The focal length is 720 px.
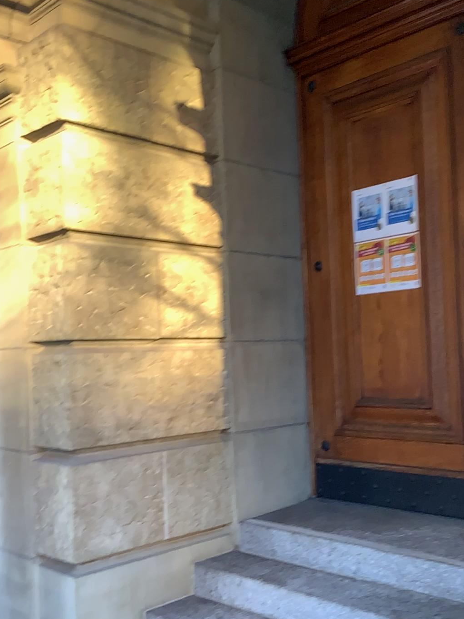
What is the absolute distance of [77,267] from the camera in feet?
11.2

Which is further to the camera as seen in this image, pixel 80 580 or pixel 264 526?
pixel 264 526

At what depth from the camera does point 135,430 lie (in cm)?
358

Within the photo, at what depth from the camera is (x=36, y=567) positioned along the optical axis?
3.48 meters

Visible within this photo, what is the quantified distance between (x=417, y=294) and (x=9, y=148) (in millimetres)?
2251

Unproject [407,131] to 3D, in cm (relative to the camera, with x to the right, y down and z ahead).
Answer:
(95, -97, 394)

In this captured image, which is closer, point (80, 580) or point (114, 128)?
point (80, 580)

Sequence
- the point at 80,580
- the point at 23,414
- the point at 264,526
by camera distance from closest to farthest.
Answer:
the point at 80,580 < the point at 23,414 < the point at 264,526

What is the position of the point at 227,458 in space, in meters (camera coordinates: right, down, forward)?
(-0.03, 0.82, 3.95)

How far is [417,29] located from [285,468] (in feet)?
8.35

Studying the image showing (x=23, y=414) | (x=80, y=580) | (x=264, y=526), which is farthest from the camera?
(x=264, y=526)

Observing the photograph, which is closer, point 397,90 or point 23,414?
point 23,414

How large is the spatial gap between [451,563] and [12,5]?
3281mm

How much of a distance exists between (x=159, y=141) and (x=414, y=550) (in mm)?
2381

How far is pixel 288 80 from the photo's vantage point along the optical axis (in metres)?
4.49

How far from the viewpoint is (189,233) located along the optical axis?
3909 mm

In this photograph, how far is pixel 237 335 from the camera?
4049mm

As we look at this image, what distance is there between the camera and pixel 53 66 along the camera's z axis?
354 cm

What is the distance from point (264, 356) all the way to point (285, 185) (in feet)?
3.47

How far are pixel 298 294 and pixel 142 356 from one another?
1.22 metres

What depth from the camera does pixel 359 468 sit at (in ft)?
13.5

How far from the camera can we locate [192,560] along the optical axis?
374 cm

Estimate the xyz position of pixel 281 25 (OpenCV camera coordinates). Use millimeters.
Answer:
(303, -1721, 4439)
